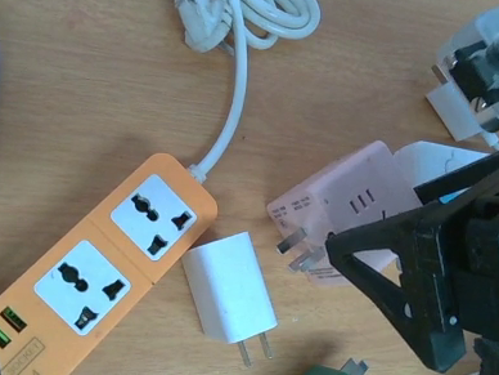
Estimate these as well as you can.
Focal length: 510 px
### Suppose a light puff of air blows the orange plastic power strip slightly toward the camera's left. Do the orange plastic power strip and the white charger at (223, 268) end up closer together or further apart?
further apart

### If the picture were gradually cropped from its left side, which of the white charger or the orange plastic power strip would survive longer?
the white charger

